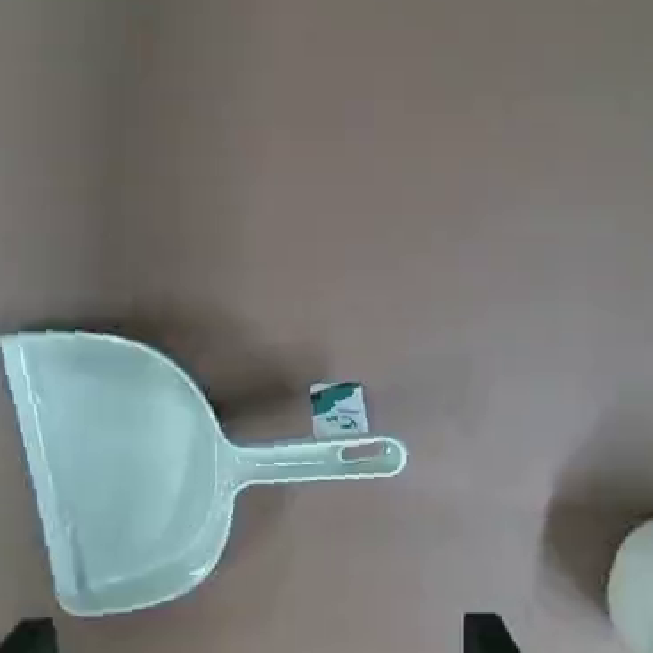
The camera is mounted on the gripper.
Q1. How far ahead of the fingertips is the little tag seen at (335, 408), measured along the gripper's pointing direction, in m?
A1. Close to 0.389 m.

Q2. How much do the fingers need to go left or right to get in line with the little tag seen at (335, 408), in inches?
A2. 1.2 in to the right, approximately.

